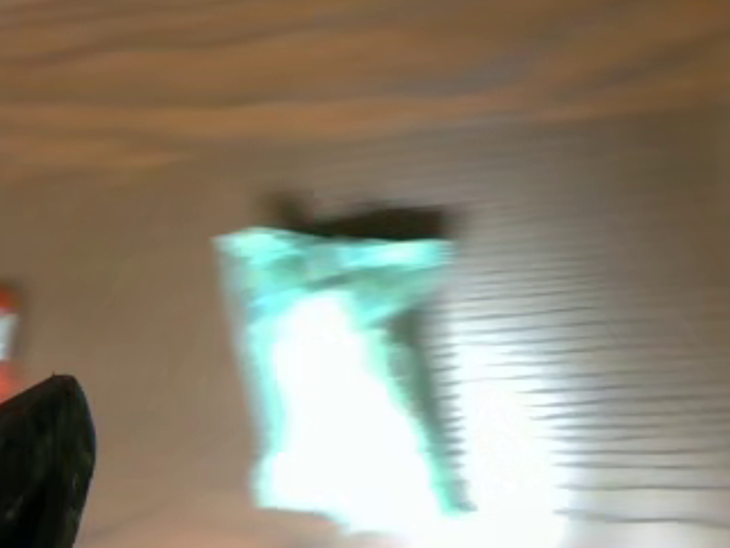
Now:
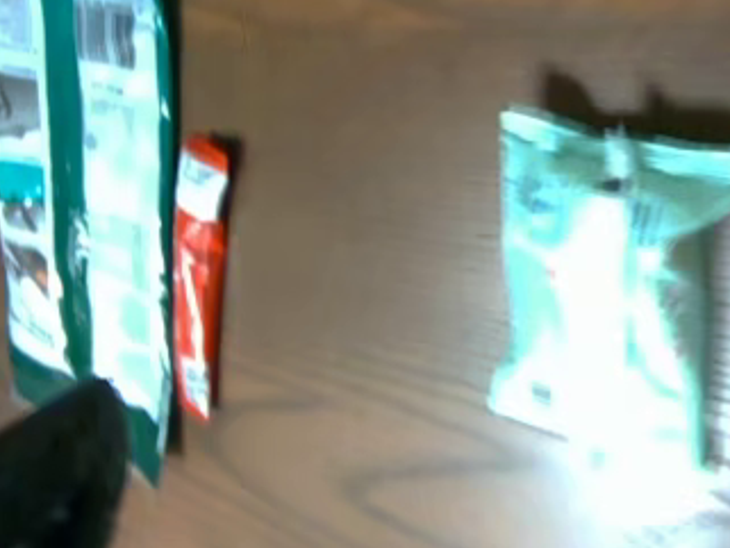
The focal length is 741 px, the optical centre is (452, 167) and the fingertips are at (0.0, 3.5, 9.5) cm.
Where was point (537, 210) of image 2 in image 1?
[255, 317]
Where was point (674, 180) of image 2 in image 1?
[369, 273]
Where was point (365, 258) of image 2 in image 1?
[143, 379]
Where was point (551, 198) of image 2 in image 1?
[271, 304]
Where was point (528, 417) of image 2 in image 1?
[290, 503]
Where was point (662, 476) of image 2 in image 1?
[423, 529]
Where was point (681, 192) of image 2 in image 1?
[375, 282]
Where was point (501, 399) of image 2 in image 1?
[261, 492]
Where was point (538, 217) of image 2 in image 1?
[255, 323]
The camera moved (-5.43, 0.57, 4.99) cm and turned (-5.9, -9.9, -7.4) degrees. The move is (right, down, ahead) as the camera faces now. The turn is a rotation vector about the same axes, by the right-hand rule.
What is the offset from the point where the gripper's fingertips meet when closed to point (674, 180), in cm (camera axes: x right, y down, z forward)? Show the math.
Same point in image 1: (369, 273)
Lens distortion: small
Without the rotation = (369, 273) rotated by (5.9, 9.9, 7.4) degrees = (489, 192)
Shift in x = 489 − 674 = -185 px
Pixels from centre = 489 − 452 = 37 px
Depth = (focal length × move right − pixels from centre × move ahead) / shift = (741 × (-5.43) − 37 × 4.99) / (-185) = (-4023.63 − 184.63) / (-185) = -4208.26 / (-185) = 22.7 cm
Right of the camera = (x − centre x) × depth / focal length = (674 − 452) × 22.7 / 741 = 6.8 cm
Down from the camera = (y − centre y) × depth / focal length = (180 − 167) × 22.7 / 741 = 0.4 cm
From the fingertips = (right, down, depth) − fingertips = (6.8, 0.4, 22.7) − (0.0, 3.5, 9.5) = (6.8, -3.1, 13.2) cm
If I closed now, would that point be between the fingertips? no
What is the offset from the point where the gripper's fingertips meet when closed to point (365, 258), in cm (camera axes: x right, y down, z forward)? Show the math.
Same point in image 1: (143, 379)
Lens distortion: small
Without the rotation = (143, 379) rotated by (5.9, 9.9, 7.4) degrees = (271, 259)
Shift in x = 271 − 365 = -94 px
Pixels from centre = 271 − 452 = -181 px
Depth = (focal length × move right − pixels from centre × move ahead) / shift = (741 × (-5.43) − (-181) × 4.99) / (-94) = (-4023.63 − (-903.19)) / (-94) = -3120.44 / (-94) = 33.2 cm
Right of the camera = (x − centre x) × depth / focal length = (365 − 452) × 33.2 / 741 = -3.9 cm
Down from the camera = (y − centre y) × depth / focal length = (258 − 167) × 33.2 / 741 = 4.1 cm
From the fingertips = (right, down, depth) − fingertips = (-3.9, 4.1, 33.2) − (0.0, 3.5, 9.5) = (-3.9, 0.6, 23.7) cm
If I closed now, would that point be between the fingertips? no
